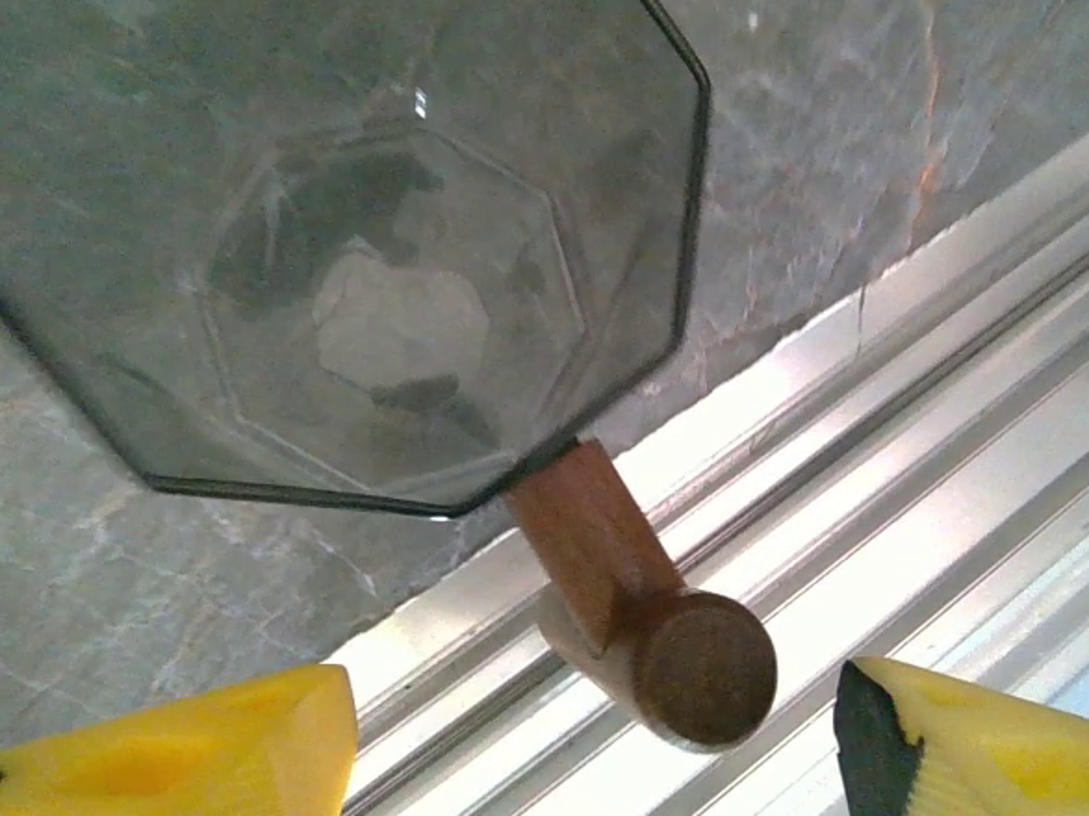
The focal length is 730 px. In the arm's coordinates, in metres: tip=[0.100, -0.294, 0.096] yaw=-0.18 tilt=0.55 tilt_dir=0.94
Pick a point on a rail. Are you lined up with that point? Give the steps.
Rail: at (1004, 408)
Going straight down, the gripper lands at: (593, 698)
Offset right in the image ≈ 0.140 m
Offset up in the image ≈ 0.043 m
Image right, in the arm's axes = (cos(yaw), sin(yaw)) = (cos(-0.18), sin(-0.18)) = (0.984, -0.179)
Image up, in the arm's axes = (-sin(yaw), cos(yaw)) = (0.179, 0.984)
Move = offset right × image right + offset up × image up = 0.140 × (0.984, -0.179) + 0.043 × (0.179, 0.984) = (0.145, 0.017) m
Goal = tip + move = (0.100, -0.294) + (0.145, 0.017) = (0.245, -0.277) m
Length of the move = √(0.145² + 0.017²) = 0.146 m
Lined up (within 0.02 m)? 0.146 ≥ 0.02, so no
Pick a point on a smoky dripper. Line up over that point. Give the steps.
Smoky dripper: at (353, 221)
Going straight down, the gripper lands at: (593, 698)
Offset right in the image ≈ -0.035 m
Offset up in the image ≈ 0.087 m
Image right, in the arm's axes = (cos(yaw), sin(yaw)) = (cos(-0.18), sin(-0.18)) = (0.984, -0.179)
Image up, in the arm's axes = (-sin(yaw), cos(yaw)) = (0.179, 0.984)
Move = offset right × image right + offset up × image up = -0.035 × (0.984, -0.179) + 0.087 × (0.179, 0.984) = (-0.019, 0.092) m
Goal = tip + move = (0.100, -0.294) + (-0.019, 0.092) = (0.081, -0.202) m
Length of the move = √((-0.019)² + 0.092²) = 0.094 m
Already lined up (within 0.02 m)? 0.094 ≥ 0.02, so no
